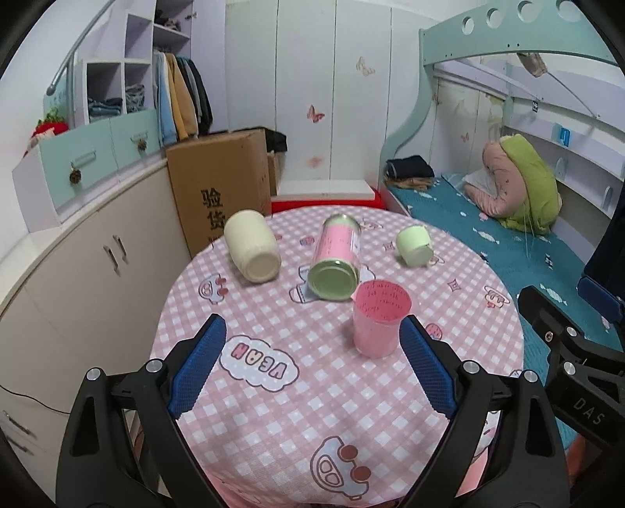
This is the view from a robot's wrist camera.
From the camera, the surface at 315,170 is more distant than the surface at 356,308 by 148 cm.
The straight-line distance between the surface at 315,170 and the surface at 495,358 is 167 cm.
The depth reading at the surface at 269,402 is 20 cm.
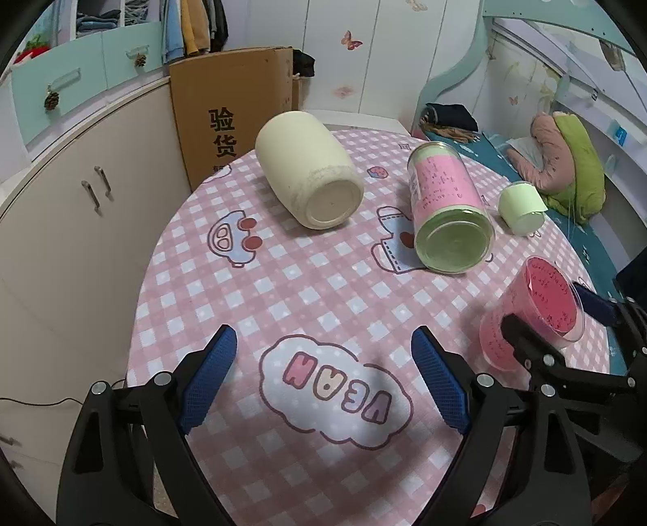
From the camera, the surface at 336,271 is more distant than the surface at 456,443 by 8 cm.
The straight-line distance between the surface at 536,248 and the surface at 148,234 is 107 cm.
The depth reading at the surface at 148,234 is 76 cm.
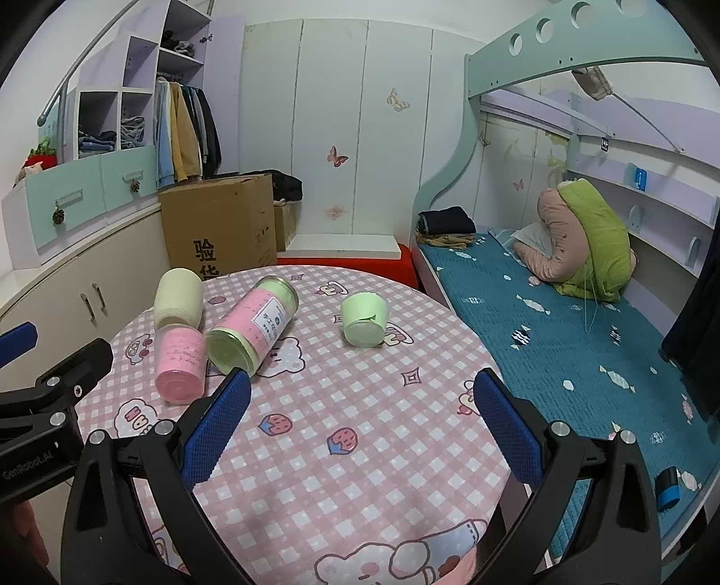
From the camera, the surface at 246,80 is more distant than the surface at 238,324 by 94 cm.
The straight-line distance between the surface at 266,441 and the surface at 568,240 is 141 cm.
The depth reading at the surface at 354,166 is 154 cm.
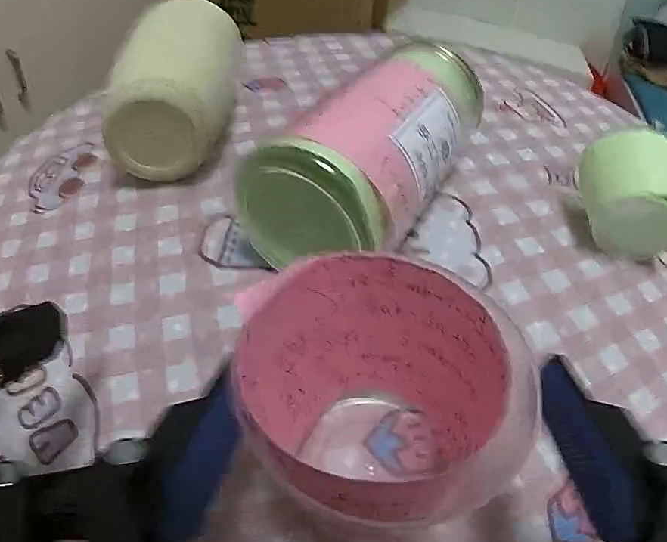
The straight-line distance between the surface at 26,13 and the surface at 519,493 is 96 cm.
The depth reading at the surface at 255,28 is 94 cm.
